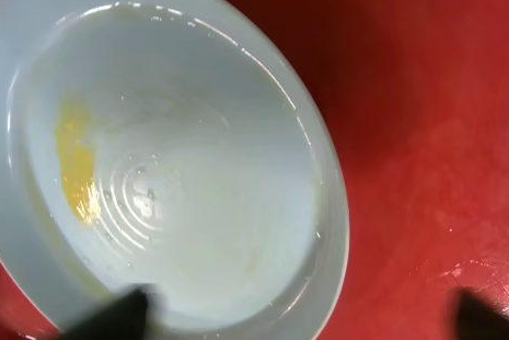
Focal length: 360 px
To center on the plate near (173, 163), the arm must translate left.
The tray near (478, 142) lies roughly 82 mm from the fingertips.
Counting only the direction the gripper points, the plate near (173, 163) is ahead of the jaw tips by 70 mm.
